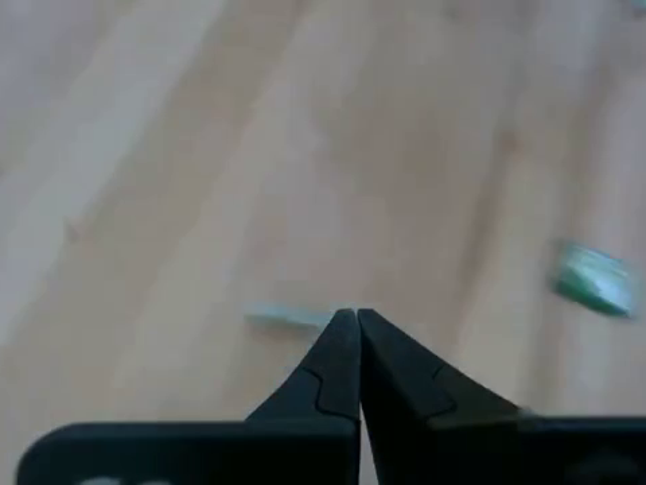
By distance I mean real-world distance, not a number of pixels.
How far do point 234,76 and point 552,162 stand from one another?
0.198 meters

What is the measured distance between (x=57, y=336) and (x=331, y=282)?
0.126 meters

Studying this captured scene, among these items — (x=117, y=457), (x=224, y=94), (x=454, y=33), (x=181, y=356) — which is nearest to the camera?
(x=117, y=457)

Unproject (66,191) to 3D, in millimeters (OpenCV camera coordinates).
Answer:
(-125, -25, 208)

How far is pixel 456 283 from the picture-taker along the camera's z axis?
0.754ft

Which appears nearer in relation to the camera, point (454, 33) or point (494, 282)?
point (494, 282)

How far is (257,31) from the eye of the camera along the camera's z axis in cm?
26.4

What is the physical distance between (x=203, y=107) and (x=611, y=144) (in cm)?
25.7

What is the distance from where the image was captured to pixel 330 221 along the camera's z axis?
0.751 ft

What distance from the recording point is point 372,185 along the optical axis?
0.791ft

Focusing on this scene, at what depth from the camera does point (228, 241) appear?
8.46 inches

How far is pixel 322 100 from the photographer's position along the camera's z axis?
0.835 ft

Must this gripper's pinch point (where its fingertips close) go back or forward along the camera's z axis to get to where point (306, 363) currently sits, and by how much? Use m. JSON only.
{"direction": "back", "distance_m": 0.033}

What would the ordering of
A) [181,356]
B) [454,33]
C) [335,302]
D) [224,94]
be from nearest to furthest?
[181,356] < [335,302] < [224,94] < [454,33]

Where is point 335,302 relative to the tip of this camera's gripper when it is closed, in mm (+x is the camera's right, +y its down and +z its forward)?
(-1, 9, 105)

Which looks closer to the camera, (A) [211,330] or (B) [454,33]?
(A) [211,330]

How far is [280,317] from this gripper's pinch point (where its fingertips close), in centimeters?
10.2

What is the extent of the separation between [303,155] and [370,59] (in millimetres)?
84

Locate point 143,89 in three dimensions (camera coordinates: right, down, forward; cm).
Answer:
(-9.8, -8.4, 23.6)

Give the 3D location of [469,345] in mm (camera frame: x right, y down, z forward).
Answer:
(73, 52, 219)

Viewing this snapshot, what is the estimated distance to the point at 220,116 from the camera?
238mm

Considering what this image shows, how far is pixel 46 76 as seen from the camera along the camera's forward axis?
0.228 m

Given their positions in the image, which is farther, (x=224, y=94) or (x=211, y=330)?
(x=224, y=94)

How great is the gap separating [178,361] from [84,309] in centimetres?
4.9

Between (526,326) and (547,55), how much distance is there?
19.3 cm

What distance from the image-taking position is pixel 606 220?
0.862ft

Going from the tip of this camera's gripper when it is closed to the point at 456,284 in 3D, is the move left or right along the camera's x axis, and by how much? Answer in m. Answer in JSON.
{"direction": "right", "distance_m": 0.063}
